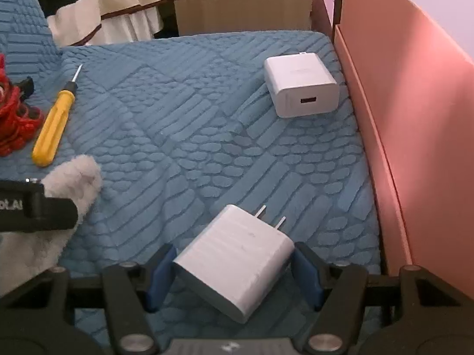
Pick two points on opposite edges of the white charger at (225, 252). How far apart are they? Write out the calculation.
True size ≈ 3.9 cm
Opposite edges: (200, 233), (272, 288)
Size in the image = √((272 − 200)² + (288 − 233)²) = 91 px
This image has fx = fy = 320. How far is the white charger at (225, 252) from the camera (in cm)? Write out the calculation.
Depth = focal length × true size ÷ size in the image = 320 × 3.9 ÷ 91 = 13.7 cm
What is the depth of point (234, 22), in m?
0.89
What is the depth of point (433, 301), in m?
0.07
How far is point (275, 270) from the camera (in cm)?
12.9
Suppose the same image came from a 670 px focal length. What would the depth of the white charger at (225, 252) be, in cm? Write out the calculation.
Depth = focal length × true size ÷ size in the image = 670 × 3.9 ÷ 91 = 28.7 cm
